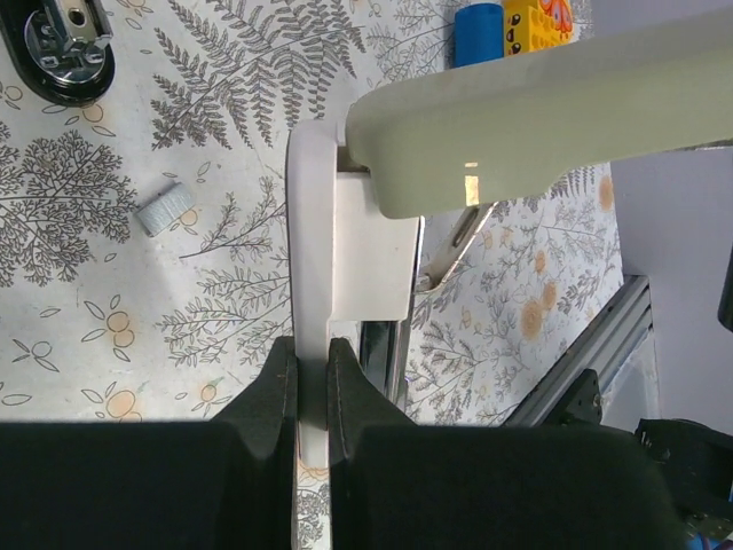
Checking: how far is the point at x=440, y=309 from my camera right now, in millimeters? It's 375 mm away.
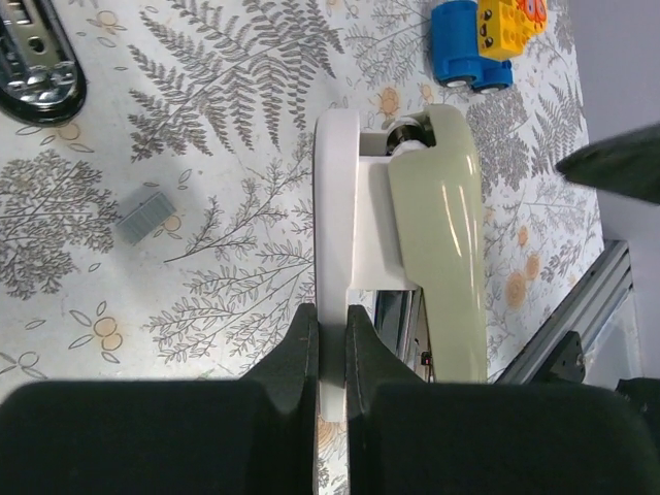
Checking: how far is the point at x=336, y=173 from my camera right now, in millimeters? It's 101 mm away.
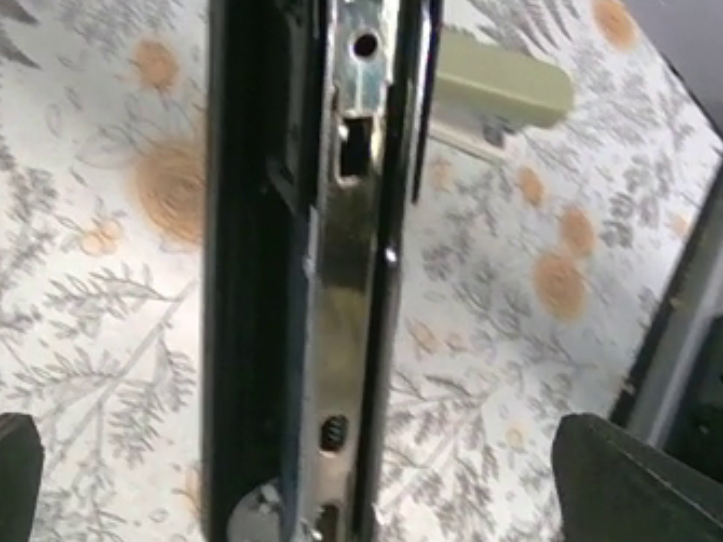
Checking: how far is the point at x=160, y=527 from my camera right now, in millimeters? It's 320 mm away.
